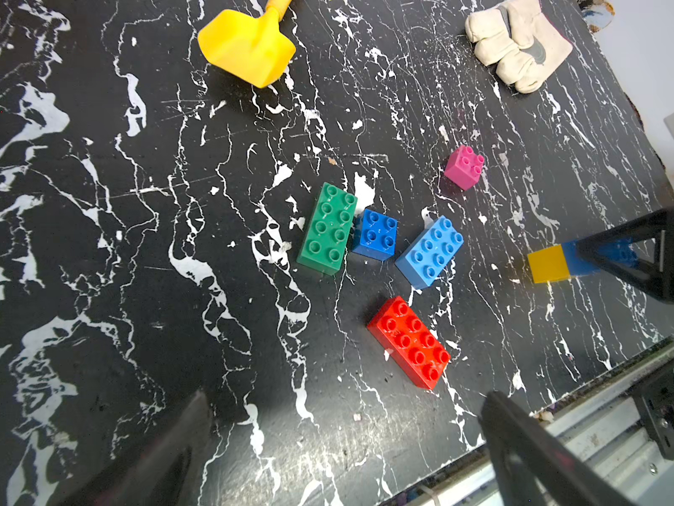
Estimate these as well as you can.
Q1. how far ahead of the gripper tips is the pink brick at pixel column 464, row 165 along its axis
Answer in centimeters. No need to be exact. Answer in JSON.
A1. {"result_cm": 23}

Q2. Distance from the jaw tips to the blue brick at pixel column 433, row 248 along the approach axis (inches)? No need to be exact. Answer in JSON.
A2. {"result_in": 6}

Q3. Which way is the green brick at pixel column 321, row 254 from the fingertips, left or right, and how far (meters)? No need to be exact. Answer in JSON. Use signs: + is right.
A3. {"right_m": -0.02}

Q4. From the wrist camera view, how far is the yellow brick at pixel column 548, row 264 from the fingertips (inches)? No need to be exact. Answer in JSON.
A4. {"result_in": 11}

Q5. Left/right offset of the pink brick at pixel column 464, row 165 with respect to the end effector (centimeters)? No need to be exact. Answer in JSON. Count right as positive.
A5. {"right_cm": 12}

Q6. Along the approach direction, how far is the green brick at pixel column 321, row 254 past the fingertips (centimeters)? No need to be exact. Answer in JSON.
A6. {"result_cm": 12}

